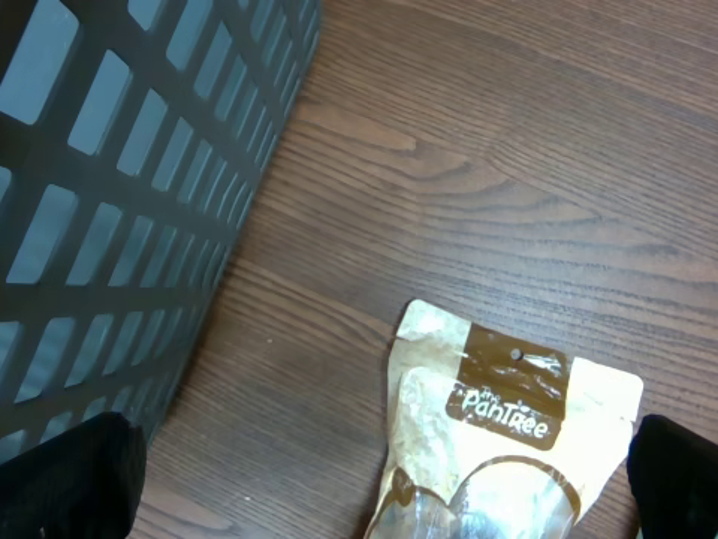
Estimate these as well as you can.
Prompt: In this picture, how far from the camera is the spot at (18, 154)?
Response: It's 4.4 inches away.

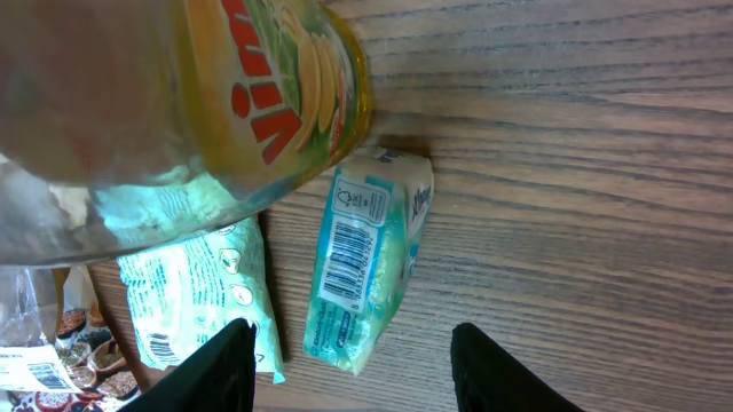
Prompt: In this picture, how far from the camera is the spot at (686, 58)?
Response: It's 5.1 inches away.

